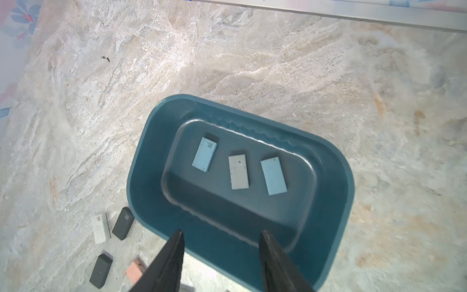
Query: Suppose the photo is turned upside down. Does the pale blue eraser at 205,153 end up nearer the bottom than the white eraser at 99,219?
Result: yes
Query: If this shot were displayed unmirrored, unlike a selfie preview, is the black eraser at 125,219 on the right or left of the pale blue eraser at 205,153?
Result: left
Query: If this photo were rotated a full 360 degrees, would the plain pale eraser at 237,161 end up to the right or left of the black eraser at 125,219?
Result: right
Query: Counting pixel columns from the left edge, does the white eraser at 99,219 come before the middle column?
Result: yes
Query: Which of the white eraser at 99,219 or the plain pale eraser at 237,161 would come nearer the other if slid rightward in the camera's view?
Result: the white eraser
